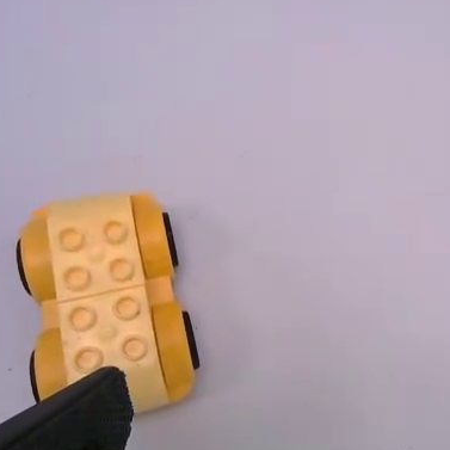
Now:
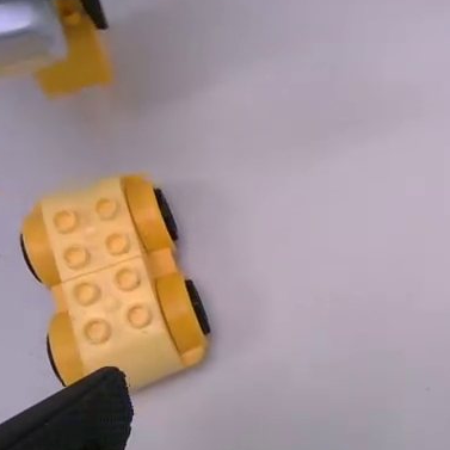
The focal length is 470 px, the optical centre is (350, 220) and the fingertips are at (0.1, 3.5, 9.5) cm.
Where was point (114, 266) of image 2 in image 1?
[115, 292]
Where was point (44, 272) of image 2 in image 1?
[37, 285]
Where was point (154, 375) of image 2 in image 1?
[141, 407]
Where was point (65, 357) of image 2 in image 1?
[49, 378]
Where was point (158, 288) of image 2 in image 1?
[154, 317]
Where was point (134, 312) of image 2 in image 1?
[130, 343]
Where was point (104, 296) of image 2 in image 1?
[100, 323]
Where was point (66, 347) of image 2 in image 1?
[52, 368]
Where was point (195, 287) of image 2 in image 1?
[190, 319]
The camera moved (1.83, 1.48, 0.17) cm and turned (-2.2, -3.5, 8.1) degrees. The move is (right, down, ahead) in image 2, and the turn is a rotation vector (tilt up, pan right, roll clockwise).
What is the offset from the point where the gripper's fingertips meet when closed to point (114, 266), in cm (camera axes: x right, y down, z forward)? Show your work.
Match in image 1: (115, 292)
Lens distortion: small
Without the rotation = (115, 292) rotated by (2.2, 3.5, -8.1) degrees = (162, 301)
Parallax in x = 162 - 114 = 48 px
Pixels from centre = 162 - 350 = -188 px
Depth = (focal length · move right - pixels from centre · move ahead) / parallax = (470 · 1.83 - (-188) · 0.17) / 48 = (860.1 - (-31.96)) / 48 = 892.06 / 48 = 18.6 cm
Right of the camera = (x - centre x) · depth / focal length = (114 - 350) · 18.6 / 470 = -9.3 cm
Down from the camera = (y - centre y) · depth / focal length = (266 - 220) · 18.6 / 470 = 1.8 cm
From the fingertips = (right, down, depth) - fingertips = (-9.3, 1.8, 18.6) - (0.1, 3.5, 9.5) = (-9.4, -1.7, 9.1) cm
Would the fingertips close on that exact spot? no
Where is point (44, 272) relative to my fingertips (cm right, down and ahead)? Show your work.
Match in image 1: (37, 285)
Lens distortion: small
Without the rotation = (37, 285) rotated by (2.2, 3.5, -8.1) degrees = (89, 304)
Parallax in x = 89 - 44 = 45 px
Pixels from centre = 89 - 350 = -261 px
Depth = (focal length · move right - pixels from centre · move ahead) / parallax = (470 · 1.83 - (-261) · 0.17) / 45 = (860.1 - (-44.37)) / 45 = 904.47 / 45 = 20.1 cm
Right of the camera = (x - centre x) · depth / focal length = (44 - 350) · 20.1 / 470 = -13.1 cm
Down from the camera = (y - centre y) · depth / focal length = (272 - 220) · 20.1 / 470 = 2.2 cm
From the fingertips = (right, down, depth) - fingertips = (-13.1, 2.2, 20.1) - (0.1, 3.5, 9.5) = (-13.2, -1.3, 10.6) cm
Would the fingertips close on that exact spot? no
